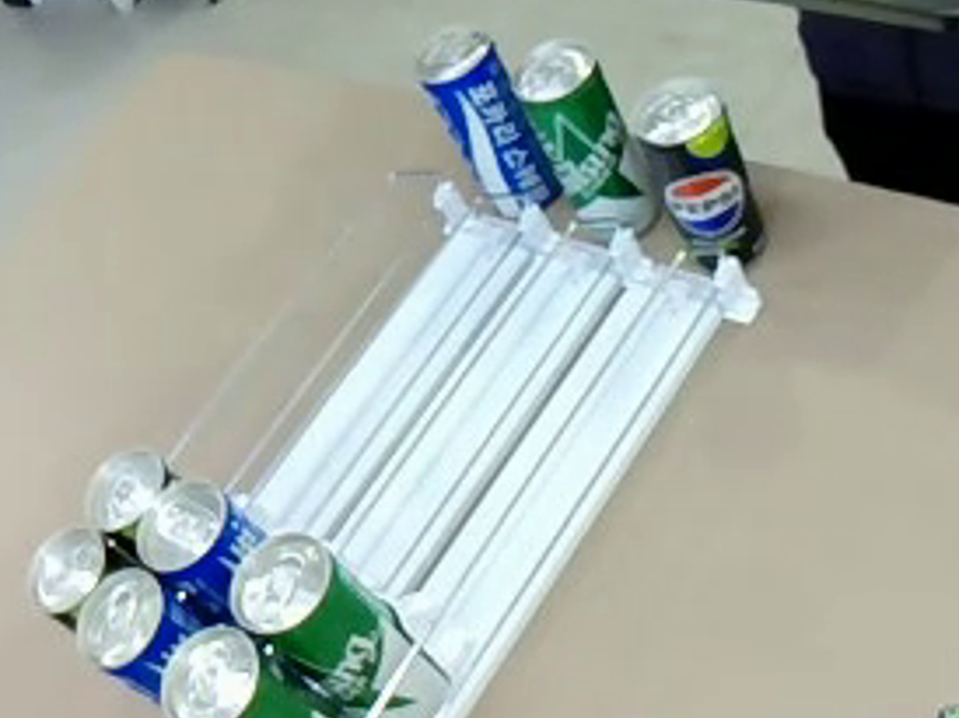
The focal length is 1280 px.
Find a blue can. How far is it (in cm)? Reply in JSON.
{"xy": [463, 75], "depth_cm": 76.0}
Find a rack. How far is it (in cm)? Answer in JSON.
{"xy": [488, 390], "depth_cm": 76.2}
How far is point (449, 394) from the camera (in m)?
0.77
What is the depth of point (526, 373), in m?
0.76
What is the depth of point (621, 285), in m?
0.78
